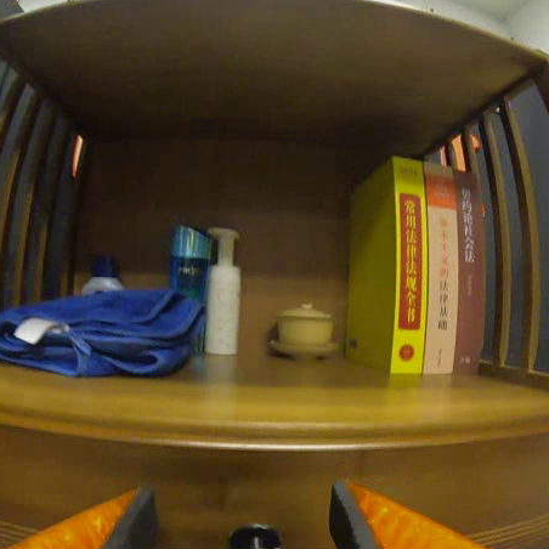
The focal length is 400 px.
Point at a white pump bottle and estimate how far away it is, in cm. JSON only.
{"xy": [222, 295], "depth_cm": 51.8}
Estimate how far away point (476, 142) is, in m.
0.43
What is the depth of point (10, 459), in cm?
19.7
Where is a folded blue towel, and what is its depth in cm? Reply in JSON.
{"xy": [98, 332], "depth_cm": 31.6}
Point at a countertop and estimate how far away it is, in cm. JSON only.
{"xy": [238, 398], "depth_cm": 27.5}
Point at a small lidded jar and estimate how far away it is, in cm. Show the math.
Position in the image: (304, 329)
Edge pixels: (272, 331), (334, 331)
Apparent size = 334 - 272 = 62 px
Actual size ≈ 7.9 cm
Depth = focal length × actual size / apparent size = 400 × 7.9 / 62 = 51.0 cm
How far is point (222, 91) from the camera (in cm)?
41.4
